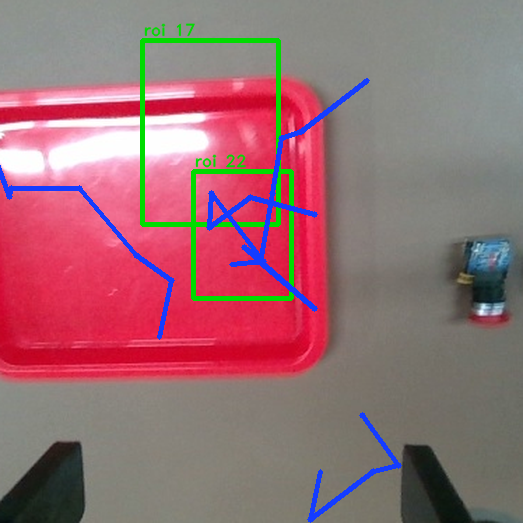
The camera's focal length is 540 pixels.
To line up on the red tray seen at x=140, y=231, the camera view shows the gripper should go up.
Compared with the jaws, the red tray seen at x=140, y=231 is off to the left.
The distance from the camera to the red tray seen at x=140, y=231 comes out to 509 mm.
